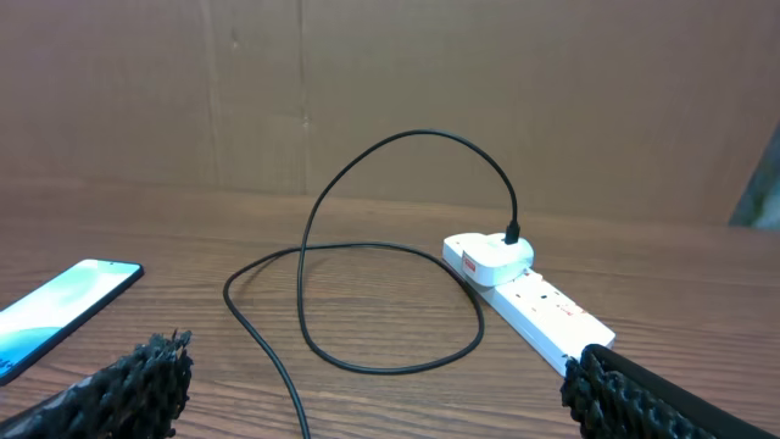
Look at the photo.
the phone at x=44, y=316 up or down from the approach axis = down
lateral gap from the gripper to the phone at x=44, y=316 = left: 31 centimetres
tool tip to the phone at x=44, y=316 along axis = 21 centimetres
